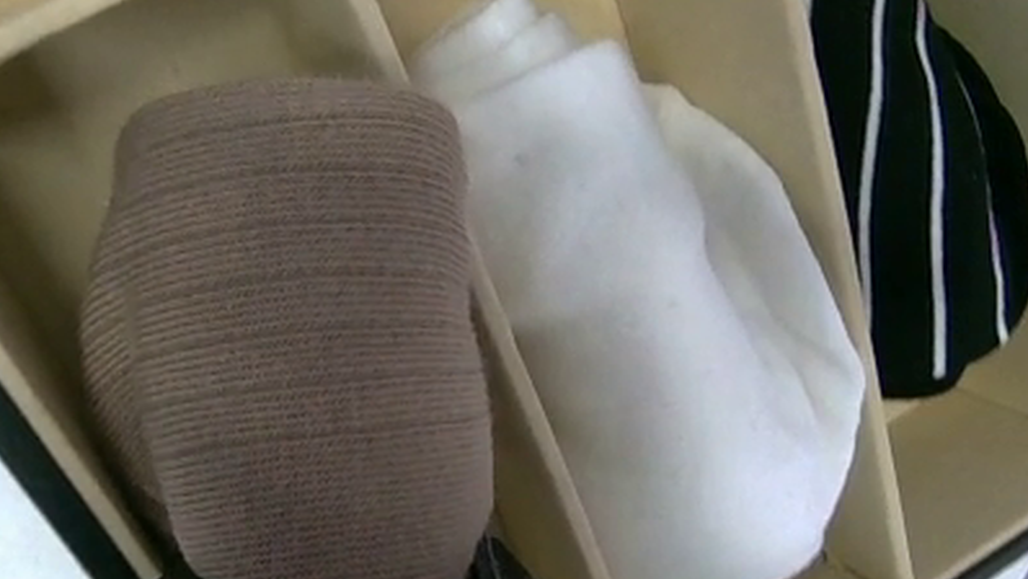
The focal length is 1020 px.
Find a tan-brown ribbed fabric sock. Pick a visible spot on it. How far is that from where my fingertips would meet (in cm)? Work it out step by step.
Where the fingertips would meet: pixel (354, 558), depth ≈ 14.9 cm
Tan-brown ribbed fabric sock: pixel (280, 347), depth ≈ 11.2 cm
Forward = object depth - fingertip depth = 11.2 - 14.9 = -3.7 cm
Right of the fingertips ≈ -0.7 cm
Down from the fingertips ≈ -2.8 cm
Straight-line distance = sqrt(forward^2 + right^2 + down^2) = sqrt((-3.7)^2 + (-0.7)^2 + (-2.8)^2) = 4.7 cm
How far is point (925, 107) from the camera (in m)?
0.167
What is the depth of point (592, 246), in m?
0.149
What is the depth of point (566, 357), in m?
0.156
